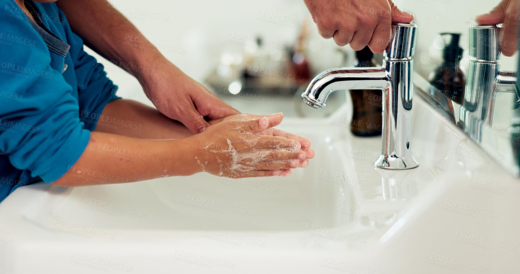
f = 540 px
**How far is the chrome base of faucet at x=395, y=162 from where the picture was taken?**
roughly 64.3cm

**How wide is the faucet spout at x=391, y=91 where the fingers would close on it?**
roughly 11.8cm

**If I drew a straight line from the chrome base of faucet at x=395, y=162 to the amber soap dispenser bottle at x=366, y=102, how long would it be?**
roughly 16.3cm

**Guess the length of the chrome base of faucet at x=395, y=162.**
roughly 5.3cm

